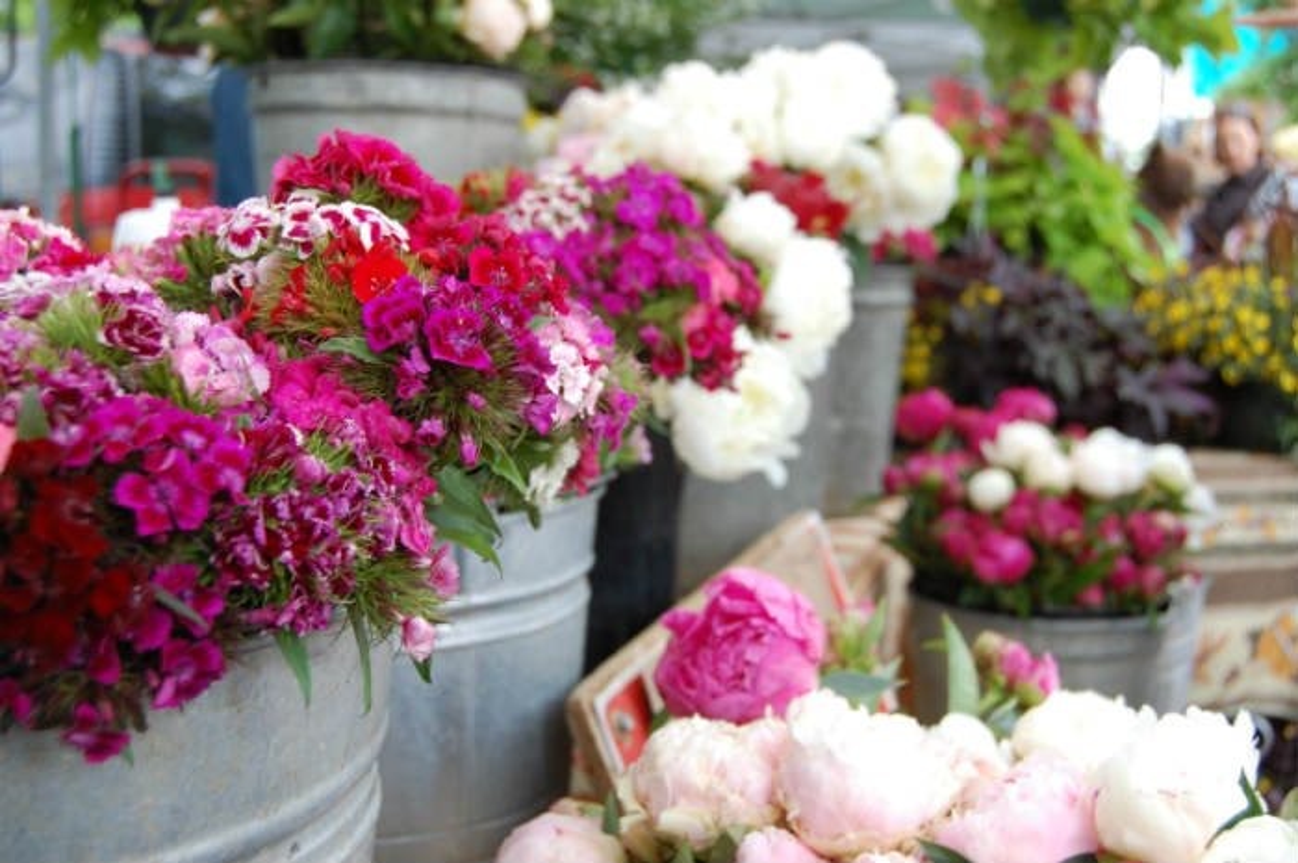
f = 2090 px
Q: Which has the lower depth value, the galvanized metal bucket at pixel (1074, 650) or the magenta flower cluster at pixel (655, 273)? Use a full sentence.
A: The galvanized metal bucket at pixel (1074, 650) and the magenta flower cluster at pixel (655, 273) differ in depth, and the closer of them is the magenta flower cluster.
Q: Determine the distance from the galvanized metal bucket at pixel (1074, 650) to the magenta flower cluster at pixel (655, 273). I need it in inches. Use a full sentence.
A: The actual distance between the galvanized metal bucket at pixel (1074, 650) and the magenta flower cluster at pixel (655, 273) is close to 29.3 inches.
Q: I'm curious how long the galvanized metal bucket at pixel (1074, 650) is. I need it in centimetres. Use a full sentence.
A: The length of the galvanized metal bucket at pixel (1074, 650) is about 31.8 centimetres.
